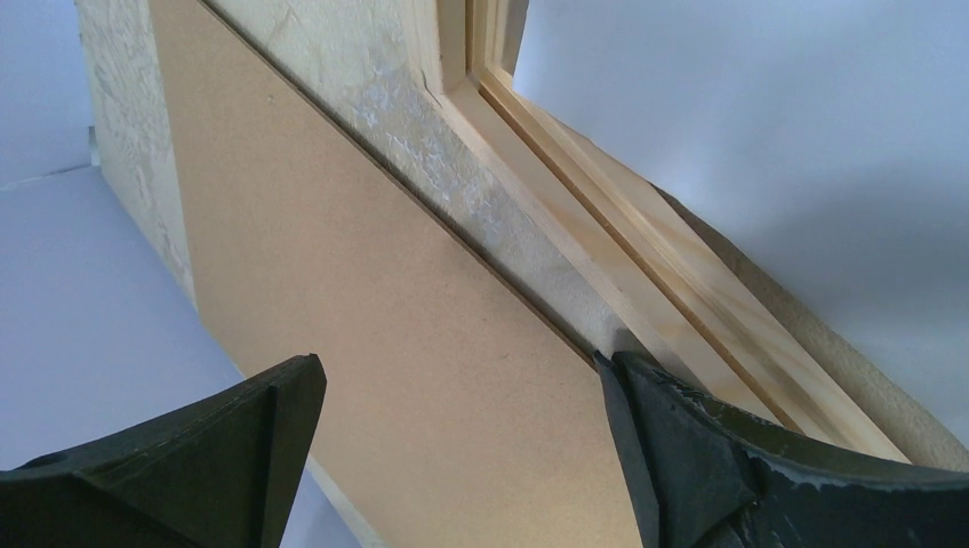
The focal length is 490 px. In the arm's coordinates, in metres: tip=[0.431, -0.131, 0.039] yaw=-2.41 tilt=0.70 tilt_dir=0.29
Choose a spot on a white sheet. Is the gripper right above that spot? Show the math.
White sheet: at (782, 107)
Going straight down, the gripper lands at: (520, 316)
Offset right in the picture ≈ 0.060 m
Offset up in the picture ≈ 0.078 m
Picture right, in the arm's axes = (cos(yaw), sin(yaw)) = (cos(-2.41), sin(-2.41)) = (-0.744, -0.668)
Picture up, in the arm's axes = (-sin(yaw), cos(yaw)) = (0.668, -0.744)
Move = offset right · picture right + offset up · picture up = 0.060 · (-0.744, -0.668) + 0.078 · (0.668, -0.744) = (0.007, -0.098) m
New position = tip + move = (0.431, -0.131) + (0.007, -0.098) = (0.438, -0.229) m
Length of the move = √(0.007² + (-0.098)²) = 0.098 m
Lined up (within 0.02 m)? 0.098 ≥ 0.02, so no
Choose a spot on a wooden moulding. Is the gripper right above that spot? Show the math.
Wooden moulding: at (704, 325)
Going straight down, the gripper lands at: (520, 316)
Offset right in the picture ≈ 0.057 m
Offset up in the picture ≈ 0.028 m
Picture right, in the arm's axes = (cos(yaw), sin(yaw)) = (cos(-2.41), sin(-2.41)) = (-0.744, -0.668)
Picture up, in the arm's axes = (-sin(yaw), cos(yaw)) = (0.668, -0.744)
Move = offset right · picture right + offset up · picture up = 0.057 · (-0.744, -0.668) + 0.028 · (0.668, -0.744) = (-0.024, -0.059) m
New position = tip + move = (0.431, -0.131) + (-0.024, -0.059) = (0.407, -0.190) m
Length of the move = √((-0.024)² + (-0.059)²) = 0.064 m
Lined up (within 0.02 m)? 0.064 ≥ 0.02, so no
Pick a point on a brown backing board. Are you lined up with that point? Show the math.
Brown backing board: at (462, 444)
Going straight down, the gripper lands at: (520, 316)
Offset right in the picture ≈ -0.033 m
Offset up in the picture ≈ -0.092 m
Picture right, in the arm's axes = (cos(yaw), sin(yaw)) = (cos(-2.41), sin(-2.41)) = (-0.744, -0.668)
Picture up, in the arm's axes = (-sin(yaw), cos(yaw)) = (0.668, -0.744)
Move = offset right · picture right + offset up · picture up = -0.033 · (-0.744, -0.668) + (-0.092) · (0.668, -0.744) = (-0.037, 0.090) m
New position = tip + move = (0.431, -0.131) + (-0.037, 0.090) = (0.394, -0.041) m
Length of the move = √((-0.037)² + 0.090²) = 0.097 m
Lined up (within 0.02 m)? 0.097 ≥ 0.02, so no
